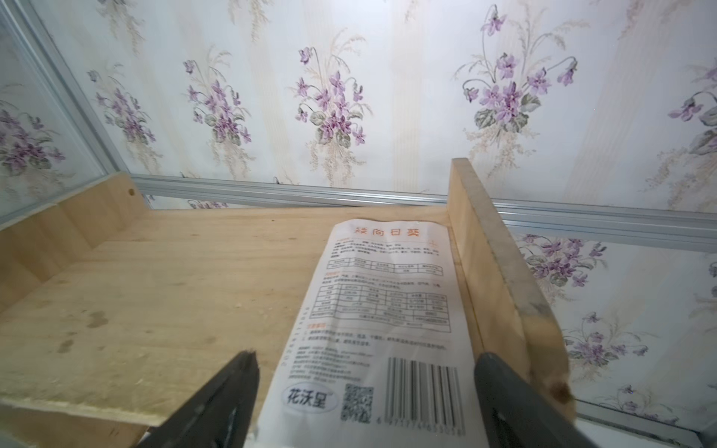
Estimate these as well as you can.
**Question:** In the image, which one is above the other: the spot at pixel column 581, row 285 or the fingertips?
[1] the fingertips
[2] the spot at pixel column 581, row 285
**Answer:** [2]

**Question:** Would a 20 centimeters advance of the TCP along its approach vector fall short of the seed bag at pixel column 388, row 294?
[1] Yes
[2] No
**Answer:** [2]

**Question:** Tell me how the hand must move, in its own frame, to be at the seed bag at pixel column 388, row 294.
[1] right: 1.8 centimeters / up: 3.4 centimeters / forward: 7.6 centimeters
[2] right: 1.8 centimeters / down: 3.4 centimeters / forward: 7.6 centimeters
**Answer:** [2]

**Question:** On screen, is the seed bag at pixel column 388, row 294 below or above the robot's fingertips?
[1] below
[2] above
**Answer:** [2]

